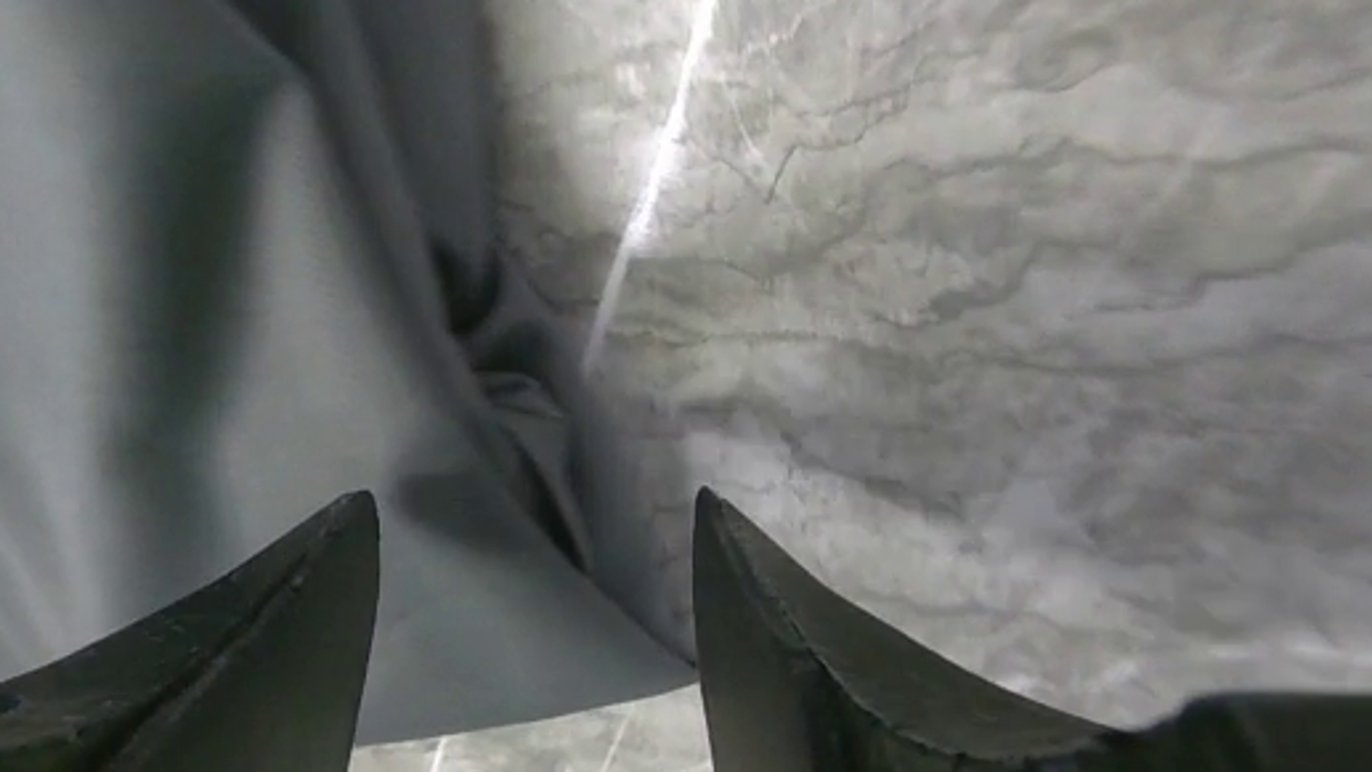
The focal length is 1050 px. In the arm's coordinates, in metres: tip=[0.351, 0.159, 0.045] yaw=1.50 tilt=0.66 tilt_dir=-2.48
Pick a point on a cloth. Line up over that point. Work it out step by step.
Cloth: pixel (88, 51)
Going straight down, the gripper lands at: (626, 435)
Error right in the picture ≈ -0.080 m
Error up in the picture ≈ 0.062 m
Picture right, in the arm's axes = (cos(yaw), sin(yaw)) = (cos(1.50), sin(1.50)) = (0.071, 0.997)
Picture up, in the arm's axes = (-sin(yaw), cos(yaw)) = (-0.997, 0.071)
Move = error right · picture right + error up · picture up = -0.080 · (0.071, 0.997) + 0.062 · (-0.997, 0.071) = (-0.067, -0.075) m
Target = tip + move = (0.351, 0.159) + (-0.067, -0.075) = (0.284, 0.084) m
Length of the move = √((-0.067)² + (-0.075)²) = 0.101 m
Lined up to begin with (within 0.02 m)? 0.101 ≥ 0.02, so no
